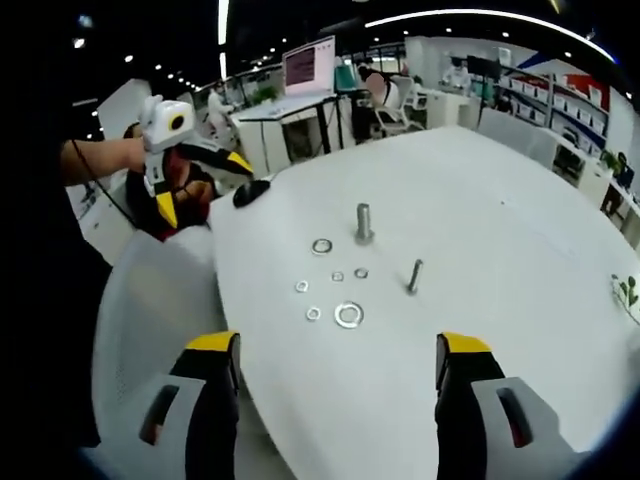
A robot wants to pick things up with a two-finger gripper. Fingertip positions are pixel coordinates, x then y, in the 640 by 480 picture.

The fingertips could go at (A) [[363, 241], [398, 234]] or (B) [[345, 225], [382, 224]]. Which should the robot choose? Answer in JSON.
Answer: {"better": "B", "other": "misses"}

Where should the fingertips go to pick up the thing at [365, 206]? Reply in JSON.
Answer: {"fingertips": [[347, 225], [379, 219]]}

